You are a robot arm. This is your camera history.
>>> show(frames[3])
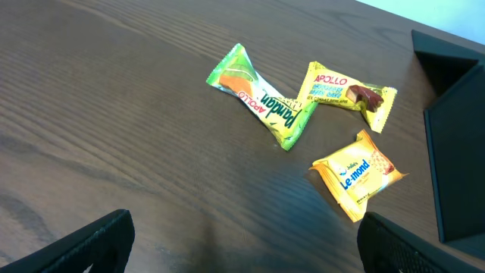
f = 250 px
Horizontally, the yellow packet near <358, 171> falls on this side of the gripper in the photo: right
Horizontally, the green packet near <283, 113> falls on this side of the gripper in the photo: right
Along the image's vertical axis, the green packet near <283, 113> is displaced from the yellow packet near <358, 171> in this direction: up.
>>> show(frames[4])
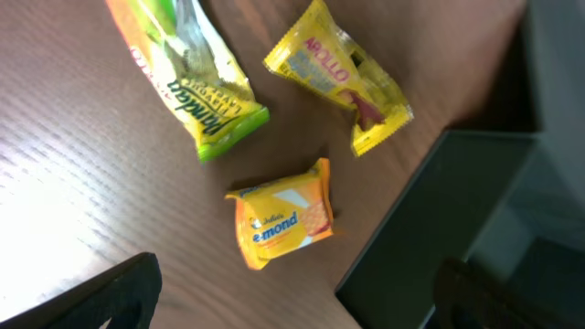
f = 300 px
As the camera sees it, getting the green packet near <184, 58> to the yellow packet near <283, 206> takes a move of 2.1 in right, 3.4 in down and 1.6 in forward.
